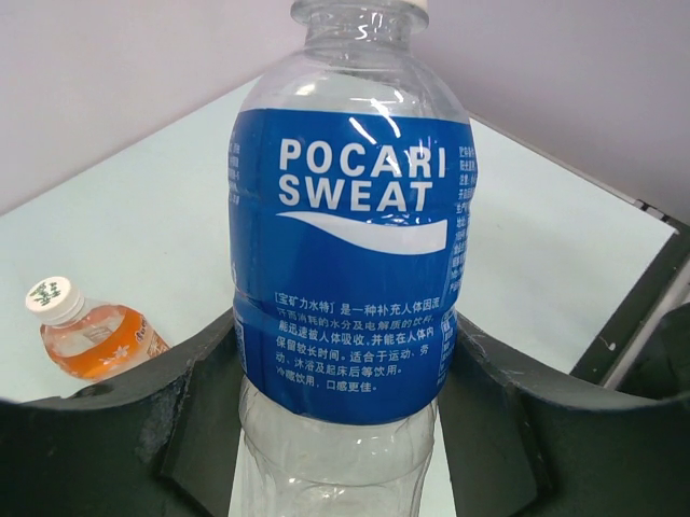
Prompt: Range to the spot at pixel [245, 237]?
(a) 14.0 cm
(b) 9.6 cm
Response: (b)

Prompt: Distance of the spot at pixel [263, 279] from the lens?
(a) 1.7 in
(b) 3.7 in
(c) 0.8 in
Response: (b)

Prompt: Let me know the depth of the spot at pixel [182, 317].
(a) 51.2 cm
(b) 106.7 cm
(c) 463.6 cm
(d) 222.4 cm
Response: (a)

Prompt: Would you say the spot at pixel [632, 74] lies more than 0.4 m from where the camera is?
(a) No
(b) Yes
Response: (b)

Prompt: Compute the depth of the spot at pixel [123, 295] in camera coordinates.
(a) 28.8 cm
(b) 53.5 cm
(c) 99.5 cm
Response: (b)

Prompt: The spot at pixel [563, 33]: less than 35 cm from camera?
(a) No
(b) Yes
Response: (a)

